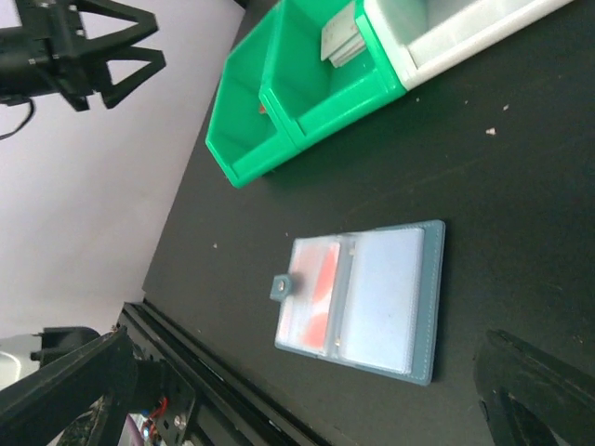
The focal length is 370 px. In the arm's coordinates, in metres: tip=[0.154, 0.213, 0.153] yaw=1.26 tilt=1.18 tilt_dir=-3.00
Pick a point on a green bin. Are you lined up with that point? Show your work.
Green bin: at (238, 134)
Going straight down, the gripper lands at: (519, 391)
Offset right in the image ≈ -0.228 m
Offset up in the image ≈ 0.309 m
Image right, in the arm's axes = (cos(yaw), sin(yaw)) = (cos(1.26), sin(1.26)) = (0.306, 0.952)
Image up, in the arm's axes = (-sin(yaw), cos(yaw)) = (-0.952, 0.306)
Move = offset right × image right + offset up × image up = -0.228 × (0.306, 0.952) + 0.309 × (-0.952, 0.306) = (-0.364, -0.123) m
Target = tip + move = (0.154, 0.213) + (-0.364, -0.123) = (-0.210, 0.090) m
Distance to move = √((-0.364)² + (-0.123)²) = 0.384 m
Lined up (within 0.02 m)? 0.384 ≥ 0.02, so no
